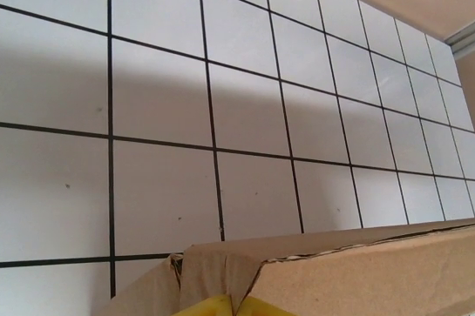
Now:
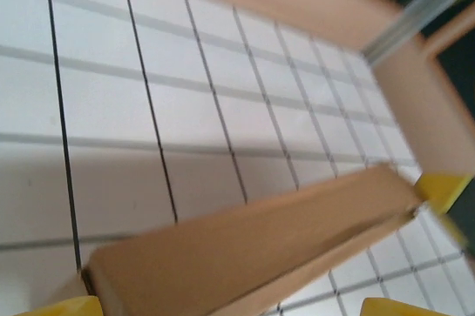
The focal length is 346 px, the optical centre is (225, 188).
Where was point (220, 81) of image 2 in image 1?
[289, 66]
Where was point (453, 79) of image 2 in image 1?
out of view
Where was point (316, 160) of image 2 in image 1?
[383, 169]
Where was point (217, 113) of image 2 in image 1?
[282, 106]
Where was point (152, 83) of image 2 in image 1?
[214, 65]
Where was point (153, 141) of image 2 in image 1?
[210, 137]
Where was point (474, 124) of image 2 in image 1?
out of view
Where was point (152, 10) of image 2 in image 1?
out of view
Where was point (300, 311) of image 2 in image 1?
out of view
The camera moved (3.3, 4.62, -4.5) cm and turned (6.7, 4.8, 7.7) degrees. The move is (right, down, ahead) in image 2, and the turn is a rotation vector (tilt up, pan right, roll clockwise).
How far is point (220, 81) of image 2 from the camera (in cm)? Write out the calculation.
Same point in image 1: (289, 66)
Lens distortion: small
With the camera's turn undone = (289, 66) rotated by (-6.7, -4.8, -7.7) degrees = (244, 106)
Parallax in y = 106 − 81 = 25 px
Pixels from centre = 106 − 188 = -82 px
Depth = (focal length × move down − pixels from centre × move ahead) / parallax = (346 × 4.62 − (-82) × (-4.5)) / 25 = (1598.52 − 369) / 25 = 1229.52 / 25 = 49.2 cm
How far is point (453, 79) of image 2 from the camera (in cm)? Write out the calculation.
Same point in image 1: out of view, so can't triangulate
Depth ≈ 74.1 cm
